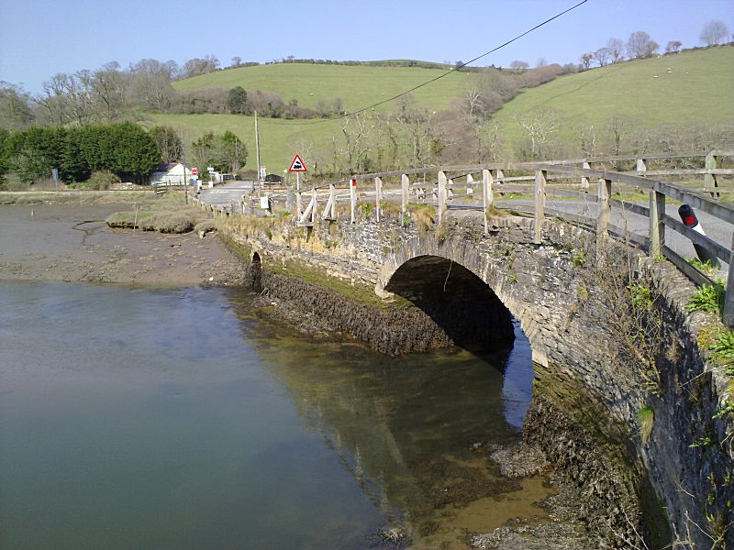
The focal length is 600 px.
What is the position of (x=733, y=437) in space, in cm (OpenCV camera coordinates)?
(234, 104, 384)

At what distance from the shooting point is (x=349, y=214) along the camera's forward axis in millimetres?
15977

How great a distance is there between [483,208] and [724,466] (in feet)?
22.0

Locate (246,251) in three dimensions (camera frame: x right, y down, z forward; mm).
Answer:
(-4675, -907, 23344)

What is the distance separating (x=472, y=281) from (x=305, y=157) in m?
40.0

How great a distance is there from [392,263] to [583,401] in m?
6.38

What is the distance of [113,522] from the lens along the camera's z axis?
26.7 ft

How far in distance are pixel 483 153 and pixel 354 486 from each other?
35041mm

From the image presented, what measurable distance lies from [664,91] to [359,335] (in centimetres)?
4569

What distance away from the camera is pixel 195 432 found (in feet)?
34.8

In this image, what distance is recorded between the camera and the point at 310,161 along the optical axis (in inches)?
1992

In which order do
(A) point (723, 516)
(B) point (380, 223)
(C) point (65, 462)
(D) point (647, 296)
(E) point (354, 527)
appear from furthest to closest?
1. (B) point (380, 223)
2. (C) point (65, 462)
3. (E) point (354, 527)
4. (D) point (647, 296)
5. (A) point (723, 516)

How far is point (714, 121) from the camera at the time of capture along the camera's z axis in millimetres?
37781

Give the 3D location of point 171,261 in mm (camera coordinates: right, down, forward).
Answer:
(-8245, -560, 25359)

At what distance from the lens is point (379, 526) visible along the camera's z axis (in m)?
7.75

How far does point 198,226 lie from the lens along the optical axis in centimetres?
3052

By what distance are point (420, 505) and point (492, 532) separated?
1.13 m

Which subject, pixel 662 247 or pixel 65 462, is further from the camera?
pixel 65 462

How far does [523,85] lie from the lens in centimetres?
6719

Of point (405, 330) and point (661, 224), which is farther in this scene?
point (405, 330)

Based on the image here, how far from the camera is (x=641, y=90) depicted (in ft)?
171

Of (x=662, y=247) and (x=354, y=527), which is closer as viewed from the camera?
(x=662, y=247)

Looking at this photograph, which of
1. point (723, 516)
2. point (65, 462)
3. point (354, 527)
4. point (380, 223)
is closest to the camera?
point (723, 516)
